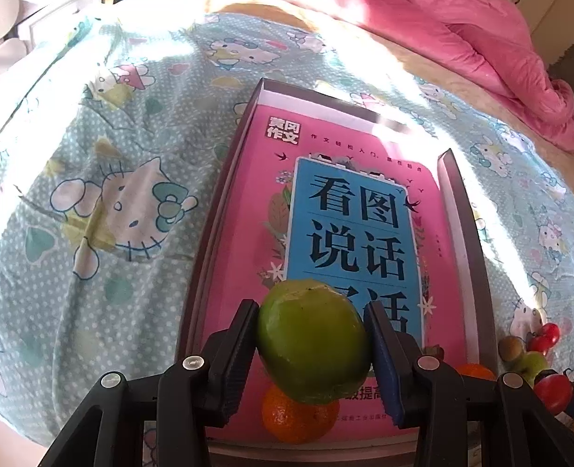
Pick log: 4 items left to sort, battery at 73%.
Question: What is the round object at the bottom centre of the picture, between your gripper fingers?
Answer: a yellowish-green fruit

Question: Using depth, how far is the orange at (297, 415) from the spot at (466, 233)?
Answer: 22.2cm

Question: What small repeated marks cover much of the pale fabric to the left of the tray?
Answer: polka dots

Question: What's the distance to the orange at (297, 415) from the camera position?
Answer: 12.2cm

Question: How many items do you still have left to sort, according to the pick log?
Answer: 4 items

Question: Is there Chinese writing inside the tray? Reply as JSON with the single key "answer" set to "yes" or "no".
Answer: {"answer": "yes"}

